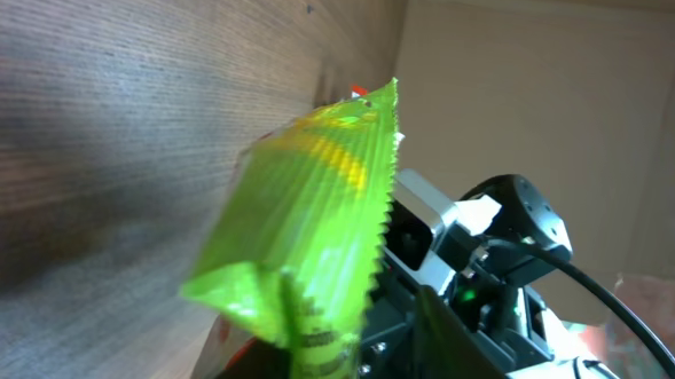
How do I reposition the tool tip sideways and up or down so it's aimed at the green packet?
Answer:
left: 0.013 metres, then up: 0.029 metres
